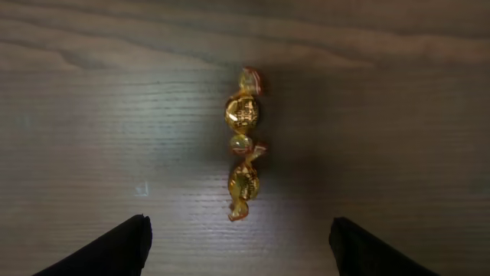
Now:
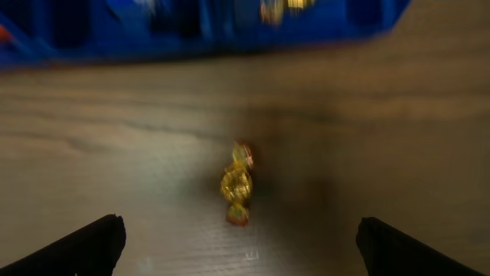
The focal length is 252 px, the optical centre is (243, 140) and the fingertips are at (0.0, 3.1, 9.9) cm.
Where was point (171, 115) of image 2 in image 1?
[175, 34]
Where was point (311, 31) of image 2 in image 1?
out of view
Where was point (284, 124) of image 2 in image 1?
[296, 54]
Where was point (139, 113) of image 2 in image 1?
[140, 28]
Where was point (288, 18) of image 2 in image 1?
out of view
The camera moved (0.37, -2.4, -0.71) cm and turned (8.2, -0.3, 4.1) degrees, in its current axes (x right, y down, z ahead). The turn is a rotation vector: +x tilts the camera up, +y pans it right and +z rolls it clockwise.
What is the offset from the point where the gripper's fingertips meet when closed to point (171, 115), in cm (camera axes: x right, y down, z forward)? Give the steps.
Match in image 1: (175, 34)
Lens distortion: small
Corrected for the turn = (175, 34) rotated by (-8.2, 0.3, -4.1) degrees = (174, 79)
Parallax in y = 79 - 115 = -36 px
Pixels from centre = 79 - 140 = -61 px
Depth = (focal length * move down - pixels from centre * move ahead) / parallax = (252 * (-2.4) - (-61) * (-0.71)) / (-36) = (-604.8 - 43.31) / (-36) = -648.11 / (-36) = 18.0 cm
Right of the camera = (x - centre x) * depth / focal length = (171 - 243) * 18.0 / 252 = -5.1 cm
Down from the camera = (y - centre y) * depth / focal length = (115 - 140) * 18.0 / 252 = -1.8 cm
From the fingertips = (right, down, depth) - fingertips = (-5.1, -1.8, 18.0) - (0.0, 3.1, 9.9) = (-5.1, -4.9, 8.1) cm
Would the fingertips close on that exact spot? no
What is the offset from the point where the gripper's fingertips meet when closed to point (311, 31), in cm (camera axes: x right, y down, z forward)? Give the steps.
Match in image 1: out of view, so can't triangulate
Depth ≈ 15.0 cm
Right of the camera = (x - centre x) * depth / focal length = (311 - 243) * 15.0 / 252 = 4.0 cm
Down from the camera = (y - centre y) * depth / focal length = (31 - 140) * 15.0 / 252 = -6.5 cm
From the fingertips = (right, down, depth) - fingertips = (4.0, -6.5, 15.0) - (0.0, 3.1, 9.9) = (4.0, -9.6, 5.1) cm
Would the fingertips close on that exact spot? no
